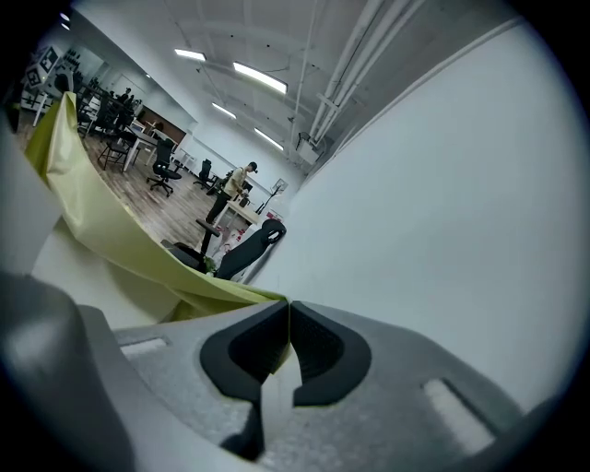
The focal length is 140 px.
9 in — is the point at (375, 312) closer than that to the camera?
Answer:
yes
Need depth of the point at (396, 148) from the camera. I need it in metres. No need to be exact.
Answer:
0.27 m
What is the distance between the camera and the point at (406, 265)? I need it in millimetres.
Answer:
110 mm
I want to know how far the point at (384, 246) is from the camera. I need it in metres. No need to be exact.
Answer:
0.15 m
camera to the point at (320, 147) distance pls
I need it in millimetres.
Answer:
3052 mm
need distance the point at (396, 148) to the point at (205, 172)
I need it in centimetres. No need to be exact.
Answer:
618 cm
